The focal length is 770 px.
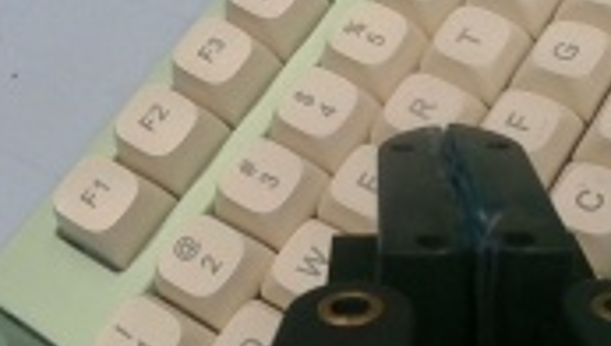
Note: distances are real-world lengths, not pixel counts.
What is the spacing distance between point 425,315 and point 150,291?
80mm

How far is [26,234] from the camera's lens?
0.166 metres

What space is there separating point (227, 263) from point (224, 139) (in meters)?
0.032

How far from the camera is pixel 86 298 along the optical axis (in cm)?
15.4

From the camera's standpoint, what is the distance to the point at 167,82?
0.175 m

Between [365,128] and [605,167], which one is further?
[365,128]

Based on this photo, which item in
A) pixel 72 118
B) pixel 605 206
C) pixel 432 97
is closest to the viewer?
pixel 605 206

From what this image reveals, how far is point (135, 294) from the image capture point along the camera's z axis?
0.152 m

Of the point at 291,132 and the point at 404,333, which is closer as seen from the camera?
the point at 404,333

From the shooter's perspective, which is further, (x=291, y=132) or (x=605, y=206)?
(x=291, y=132)

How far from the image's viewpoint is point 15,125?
0.234m

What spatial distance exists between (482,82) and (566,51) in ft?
0.057

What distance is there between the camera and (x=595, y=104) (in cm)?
14.3

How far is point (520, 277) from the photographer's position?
0.267 ft

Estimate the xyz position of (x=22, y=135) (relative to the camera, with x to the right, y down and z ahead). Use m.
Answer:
(-0.079, -0.010, 0.231)

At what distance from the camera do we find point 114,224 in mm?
152

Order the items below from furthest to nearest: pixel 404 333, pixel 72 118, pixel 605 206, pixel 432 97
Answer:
pixel 72 118 > pixel 432 97 > pixel 605 206 > pixel 404 333

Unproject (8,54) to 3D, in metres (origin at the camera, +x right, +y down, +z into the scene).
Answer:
(-0.090, -0.035, 0.252)

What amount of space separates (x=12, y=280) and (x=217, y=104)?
0.054 metres

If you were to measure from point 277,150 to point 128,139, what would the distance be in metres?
0.031

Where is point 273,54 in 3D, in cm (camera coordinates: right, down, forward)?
(-0.6, -2.5, 16.9)

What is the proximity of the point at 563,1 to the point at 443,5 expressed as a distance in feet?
0.082

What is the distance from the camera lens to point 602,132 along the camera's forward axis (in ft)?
0.442
